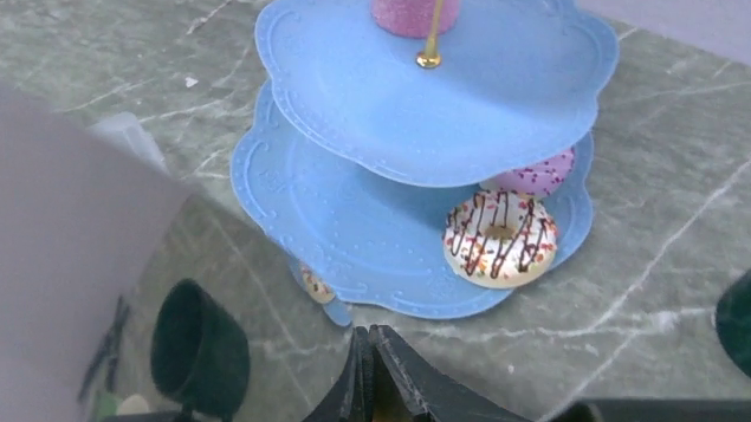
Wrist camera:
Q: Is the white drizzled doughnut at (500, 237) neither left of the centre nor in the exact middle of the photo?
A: yes
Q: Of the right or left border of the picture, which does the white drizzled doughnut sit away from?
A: left
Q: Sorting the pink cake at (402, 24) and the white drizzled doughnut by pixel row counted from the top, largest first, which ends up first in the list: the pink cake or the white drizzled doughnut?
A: the white drizzled doughnut
